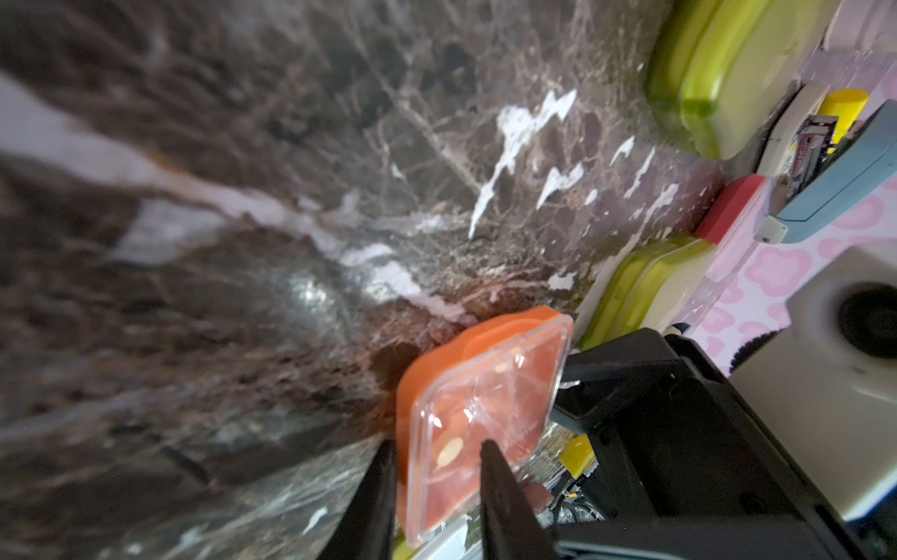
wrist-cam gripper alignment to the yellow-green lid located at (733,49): 8 centimetres to the right and 10 centimetres up
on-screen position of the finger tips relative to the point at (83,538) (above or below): above
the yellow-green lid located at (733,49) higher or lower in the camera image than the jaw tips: higher
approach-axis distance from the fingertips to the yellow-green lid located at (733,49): 4 centimetres
